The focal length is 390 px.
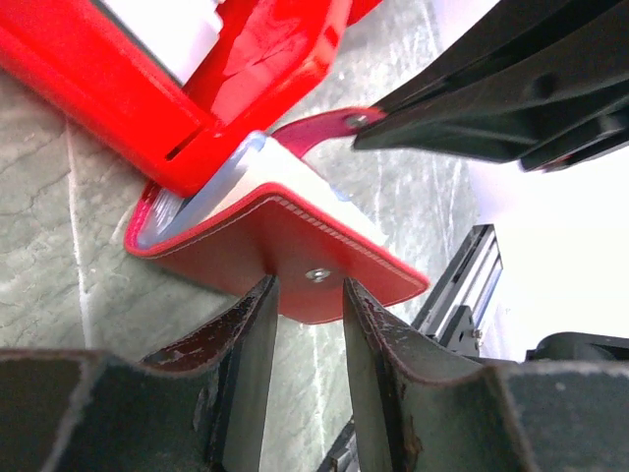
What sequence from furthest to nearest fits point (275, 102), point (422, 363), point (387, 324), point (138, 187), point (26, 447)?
point (138, 187) → point (275, 102) → point (387, 324) → point (422, 363) → point (26, 447)

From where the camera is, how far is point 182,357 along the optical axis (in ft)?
0.244

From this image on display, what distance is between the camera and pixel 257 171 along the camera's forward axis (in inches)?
5.14

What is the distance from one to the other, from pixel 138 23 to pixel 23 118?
0.182ft

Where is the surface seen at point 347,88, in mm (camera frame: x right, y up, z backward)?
(25, 112, -285)

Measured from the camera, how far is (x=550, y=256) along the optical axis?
0.548 m

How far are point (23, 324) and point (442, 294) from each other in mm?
365

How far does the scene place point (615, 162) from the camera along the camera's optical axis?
45.5 centimetres

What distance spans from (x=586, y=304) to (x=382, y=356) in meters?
0.609

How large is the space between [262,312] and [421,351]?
4.4 cm

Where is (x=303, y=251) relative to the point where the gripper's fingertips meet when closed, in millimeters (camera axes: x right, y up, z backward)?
(-5, 14, 12)

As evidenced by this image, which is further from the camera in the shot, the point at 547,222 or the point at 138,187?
the point at 547,222

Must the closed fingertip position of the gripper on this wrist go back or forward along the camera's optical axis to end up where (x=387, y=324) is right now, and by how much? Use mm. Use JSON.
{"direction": "back", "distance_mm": 53}

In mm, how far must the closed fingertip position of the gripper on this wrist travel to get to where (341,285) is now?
17

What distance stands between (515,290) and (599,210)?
17.0cm

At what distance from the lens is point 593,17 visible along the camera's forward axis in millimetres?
118

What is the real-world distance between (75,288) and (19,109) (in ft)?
0.204

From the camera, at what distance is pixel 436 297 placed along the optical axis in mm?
389

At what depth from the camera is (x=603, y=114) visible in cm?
13.9

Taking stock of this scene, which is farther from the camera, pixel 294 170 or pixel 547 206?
pixel 547 206

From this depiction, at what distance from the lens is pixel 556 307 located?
0.575 meters

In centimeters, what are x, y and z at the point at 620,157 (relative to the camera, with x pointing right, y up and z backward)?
(36.3, 9.5, -45.0)

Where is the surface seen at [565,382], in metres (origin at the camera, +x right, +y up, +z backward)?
(0.021, -0.012, -0.032)

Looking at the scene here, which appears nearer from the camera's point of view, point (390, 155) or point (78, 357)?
point (78, 357)

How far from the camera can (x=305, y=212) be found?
0.382ft

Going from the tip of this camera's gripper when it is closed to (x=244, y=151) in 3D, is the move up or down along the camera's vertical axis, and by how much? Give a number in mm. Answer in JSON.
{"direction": "up", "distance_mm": 48}

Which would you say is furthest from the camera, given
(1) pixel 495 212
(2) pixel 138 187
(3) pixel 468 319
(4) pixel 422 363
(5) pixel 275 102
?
(1) pixel 495 212
